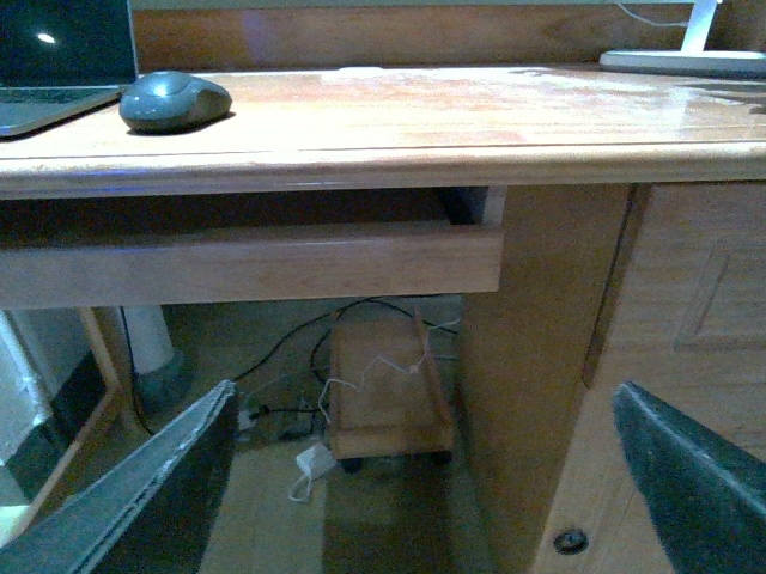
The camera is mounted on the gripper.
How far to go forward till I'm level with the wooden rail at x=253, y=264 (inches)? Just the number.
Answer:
8.8
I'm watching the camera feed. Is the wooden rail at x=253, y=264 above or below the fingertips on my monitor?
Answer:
above
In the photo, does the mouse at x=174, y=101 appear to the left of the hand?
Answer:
yes
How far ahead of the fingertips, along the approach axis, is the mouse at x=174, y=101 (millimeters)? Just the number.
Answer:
280
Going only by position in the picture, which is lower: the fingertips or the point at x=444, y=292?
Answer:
the fingertips
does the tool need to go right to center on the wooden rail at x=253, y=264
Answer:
no
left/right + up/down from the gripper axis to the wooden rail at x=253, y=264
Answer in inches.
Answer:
left 3.9 / down 3.2
